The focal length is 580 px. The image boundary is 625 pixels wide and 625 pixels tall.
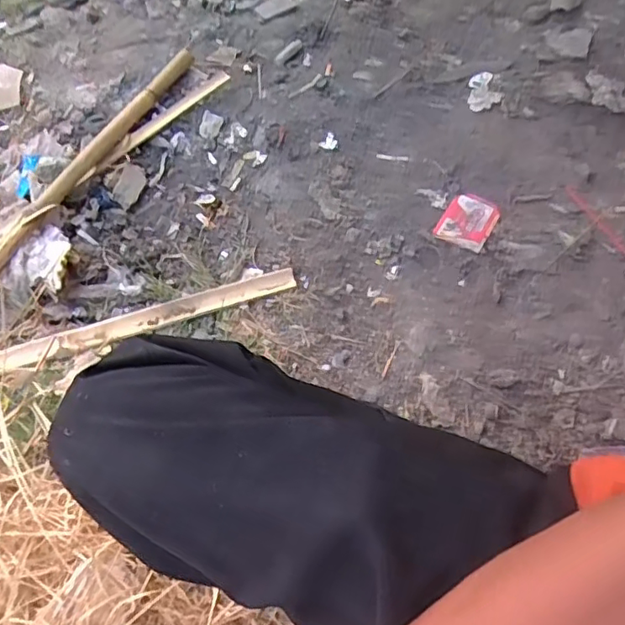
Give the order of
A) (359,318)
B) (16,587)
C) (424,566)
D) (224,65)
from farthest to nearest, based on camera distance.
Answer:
(224,65) > (359,318) > (16,587) > (424,566)

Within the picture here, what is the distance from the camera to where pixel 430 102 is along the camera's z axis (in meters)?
1.078

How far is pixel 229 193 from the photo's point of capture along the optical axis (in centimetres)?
97.3

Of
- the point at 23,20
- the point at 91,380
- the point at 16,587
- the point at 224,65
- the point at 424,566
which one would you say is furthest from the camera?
the point at 23,20

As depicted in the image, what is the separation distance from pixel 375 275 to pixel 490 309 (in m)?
0.171

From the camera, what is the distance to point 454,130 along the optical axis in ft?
3.291

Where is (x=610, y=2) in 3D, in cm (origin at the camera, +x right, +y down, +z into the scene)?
(60.6, -63.0, 117.8)

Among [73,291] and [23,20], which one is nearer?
[73,291]

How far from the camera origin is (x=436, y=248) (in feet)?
2.876

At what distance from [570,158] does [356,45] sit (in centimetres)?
50.7

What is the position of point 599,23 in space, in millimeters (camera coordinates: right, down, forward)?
(566, -571, 1141)

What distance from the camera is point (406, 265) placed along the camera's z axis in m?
0.858

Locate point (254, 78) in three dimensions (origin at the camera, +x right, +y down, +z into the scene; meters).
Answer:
(-0.114, -0.455, 1.126)

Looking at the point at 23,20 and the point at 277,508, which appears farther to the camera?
the point at 23,20

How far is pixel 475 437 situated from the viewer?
0.738m

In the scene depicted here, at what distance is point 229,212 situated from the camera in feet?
3.091

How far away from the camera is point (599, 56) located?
3.562 feet

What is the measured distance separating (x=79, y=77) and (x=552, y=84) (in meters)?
0.908

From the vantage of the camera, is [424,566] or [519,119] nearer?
[424,566]

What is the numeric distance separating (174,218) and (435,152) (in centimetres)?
44.9

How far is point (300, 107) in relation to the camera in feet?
3.492

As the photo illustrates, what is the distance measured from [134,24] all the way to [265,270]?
0.767 meters

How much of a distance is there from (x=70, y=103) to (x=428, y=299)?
0.785 m
